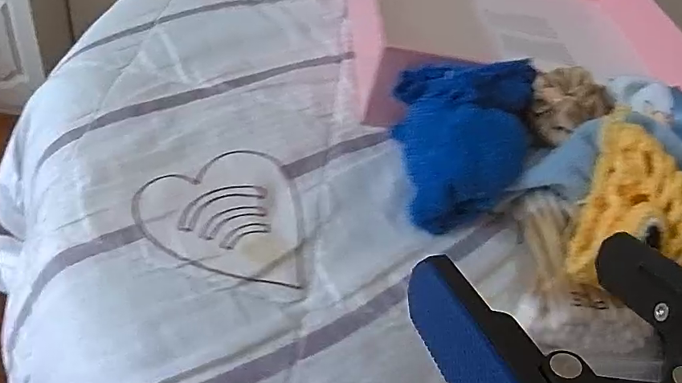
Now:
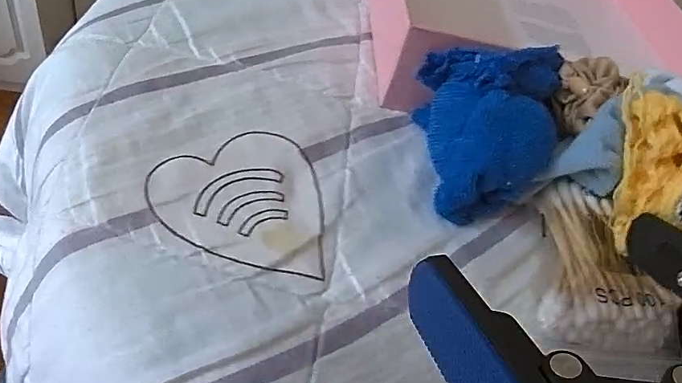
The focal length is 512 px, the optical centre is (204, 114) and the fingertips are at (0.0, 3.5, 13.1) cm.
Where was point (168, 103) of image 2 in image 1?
[155, 126]
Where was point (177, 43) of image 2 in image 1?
[164, 68]
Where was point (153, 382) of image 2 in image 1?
out of view
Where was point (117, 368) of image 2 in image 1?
[109, 373]
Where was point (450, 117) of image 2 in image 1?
[423, 132]
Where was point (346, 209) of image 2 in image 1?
[324, 222]
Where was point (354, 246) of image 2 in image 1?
[332, 257]
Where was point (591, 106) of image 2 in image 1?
[564, 116]
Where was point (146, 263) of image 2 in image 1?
[135, 275]
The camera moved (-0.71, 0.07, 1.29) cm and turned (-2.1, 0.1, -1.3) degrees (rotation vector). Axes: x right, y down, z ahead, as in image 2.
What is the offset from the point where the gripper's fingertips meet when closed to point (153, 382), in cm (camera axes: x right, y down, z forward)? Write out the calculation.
Match in image 1: out of view, so can't triangulate
Estimated depth ≈ 14.4 cm
Right of the camera ≈ -1.6 cm
Down from the camera ≈ 8.4 cm
Offset = (right, down, depth) - fingertips = (-1.6, 8.4, 14.4) - (0.0, 3.5, 13.1) = (-1.6, 4.9, 1.3) cm
Would closing now pinch that exact spot? no
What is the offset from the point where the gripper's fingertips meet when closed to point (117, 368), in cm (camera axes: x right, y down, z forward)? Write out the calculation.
Match in image 1: (109, 373)
Lens distortion: too large to triangulate
Estimated depth ≈ 14.9 cm
Right of the camera ≈ -2.8 cm
Down from the camera ≈ 8.2 cm
Offset = (right, down, depth) - fingertips = (-2.8, 8.2, 14.9) - (0.0, 3.5, 13.1) = (-2.8, 4.7, 1.8) cm
Would closing now pinch that exact spot? no
